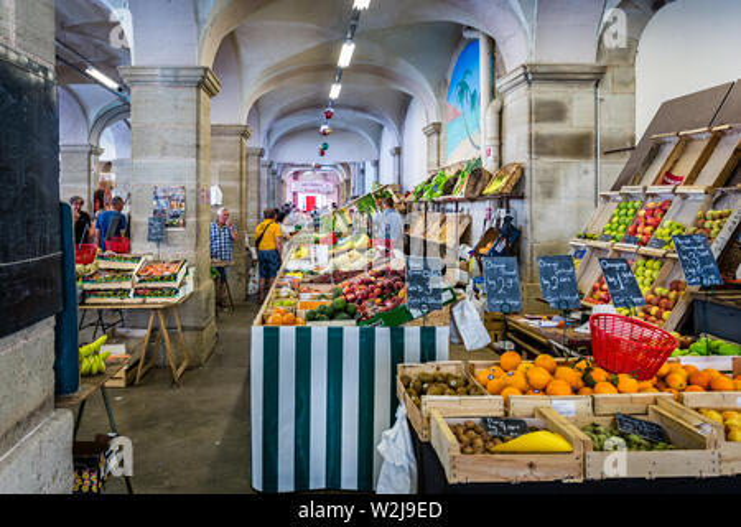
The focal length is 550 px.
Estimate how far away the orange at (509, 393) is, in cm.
237.5
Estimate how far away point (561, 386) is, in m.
2.39
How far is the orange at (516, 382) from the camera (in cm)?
249.8
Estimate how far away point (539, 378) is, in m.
2.48
